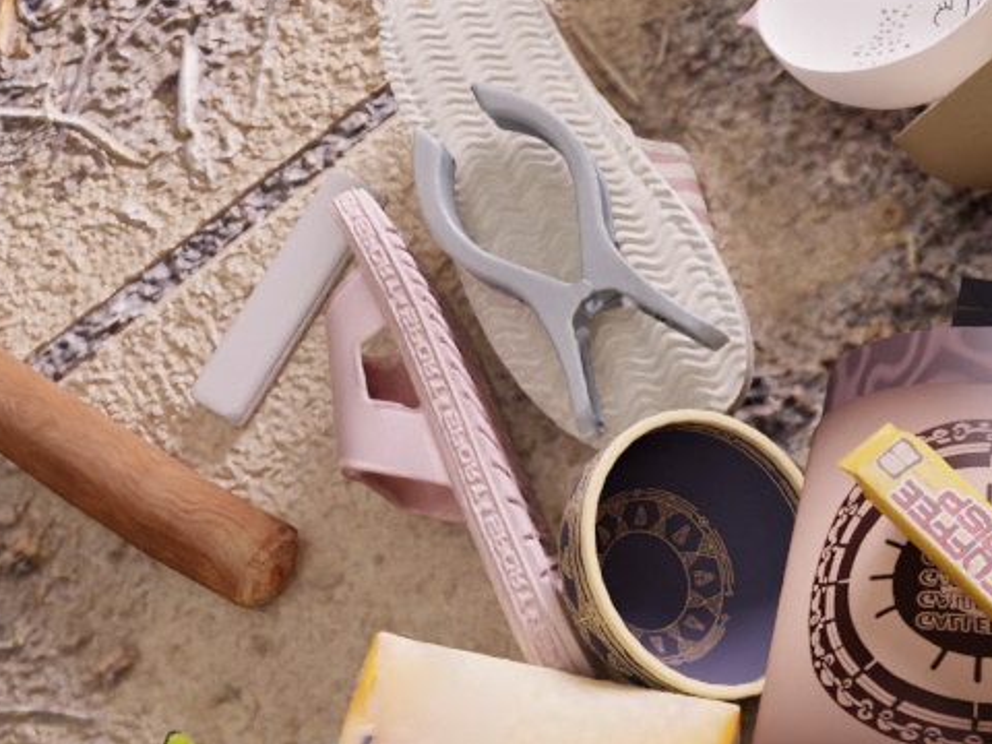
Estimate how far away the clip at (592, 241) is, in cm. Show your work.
Edges: (413, 157), (604, 423)
Physical size parallel to the image plane ≈ 13.7 cm
Size in the image = √((604 - 413)² + (423 - 157)²) = 327 px
Focal length ≈ 1900 px
Depth = focal length · physical size / size in the image = 1900 · 13.7 / 327 = 79.6 cm
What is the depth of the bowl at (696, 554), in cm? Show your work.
Edges: (685, 408), (685, 695)
Physical size parallel to the image plane ≈ 11.3 cm
Size in the image = 695 - 408 = 287 px
Depth = focal length · physical size / size in the image = 1900 · 11.3 / 287 = 74.8 cm
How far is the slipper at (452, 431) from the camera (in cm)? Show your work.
Edges: (362, 190), (563, 670)
Physical size parallel to the image plane ≈ 21.9 cm
Size in the image = √((563 - 362)² + (670 - 190)²) = 520 px
Depth = focal length · physical size / size in the image = 1900 · 21.9 / 520 = 80.0 cm
